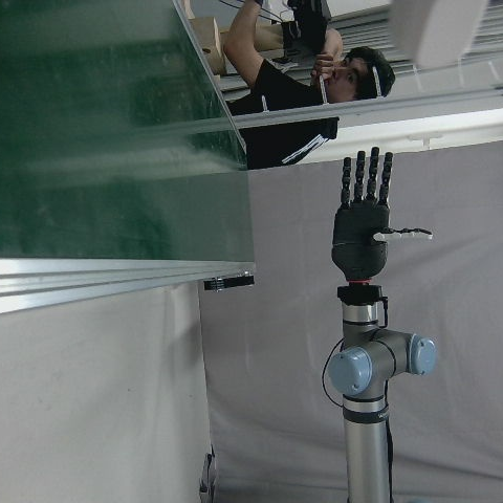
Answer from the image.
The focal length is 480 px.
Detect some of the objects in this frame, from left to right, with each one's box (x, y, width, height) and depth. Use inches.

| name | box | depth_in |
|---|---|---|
| black plastic part | [199, 445, 18, 58] | 51.1 |
| black plastic part | [337, 284, 45, 22] | 38.3 |
| black plastic part | [343, 406, 46, 18] | 34.0 |

